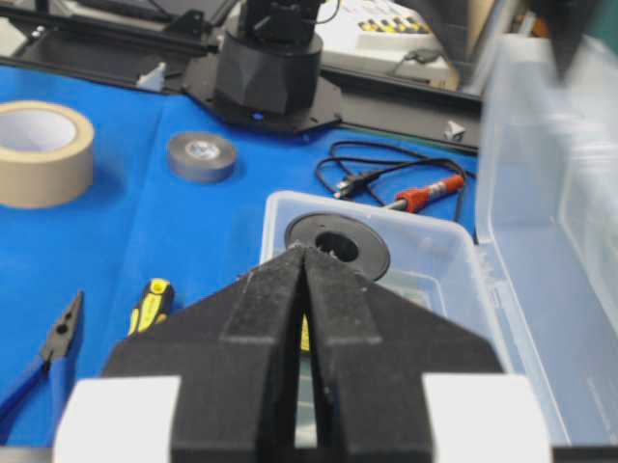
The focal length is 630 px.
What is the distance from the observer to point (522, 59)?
417 millimetres

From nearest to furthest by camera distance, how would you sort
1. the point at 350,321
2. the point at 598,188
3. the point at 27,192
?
the point at 350,321 → the point at 598,188 → the point at 27,192

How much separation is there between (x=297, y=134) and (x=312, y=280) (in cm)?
60.5

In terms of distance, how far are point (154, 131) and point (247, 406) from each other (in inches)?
25.07

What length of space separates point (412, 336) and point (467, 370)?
14 millimetres

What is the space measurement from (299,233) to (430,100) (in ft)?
1.674

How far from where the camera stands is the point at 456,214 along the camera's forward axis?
2.141 ft

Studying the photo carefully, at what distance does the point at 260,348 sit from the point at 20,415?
0.359m

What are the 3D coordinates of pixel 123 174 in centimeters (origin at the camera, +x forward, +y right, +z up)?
(60.9, -17.7, 6.4)

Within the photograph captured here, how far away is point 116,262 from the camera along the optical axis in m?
0.511

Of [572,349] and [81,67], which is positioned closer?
[572,349]

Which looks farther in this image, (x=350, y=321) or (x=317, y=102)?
(x=317, y=102)

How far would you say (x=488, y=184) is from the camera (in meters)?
0.526

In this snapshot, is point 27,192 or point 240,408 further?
point 27,192

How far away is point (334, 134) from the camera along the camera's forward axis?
2.478 feet

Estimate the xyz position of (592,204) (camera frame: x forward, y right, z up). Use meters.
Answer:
(0.336, 0.154, 0.020)

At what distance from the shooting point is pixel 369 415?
80mm

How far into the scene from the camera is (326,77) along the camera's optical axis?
874 millimetres

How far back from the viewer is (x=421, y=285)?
0.537 metres

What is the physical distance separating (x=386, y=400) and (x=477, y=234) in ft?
1.642

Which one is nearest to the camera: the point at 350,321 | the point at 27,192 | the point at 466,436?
the point at 466,436

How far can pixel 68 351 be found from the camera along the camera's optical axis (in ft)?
1.392

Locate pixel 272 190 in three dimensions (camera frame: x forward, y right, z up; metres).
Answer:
(0.634, -0.033, 0.050)
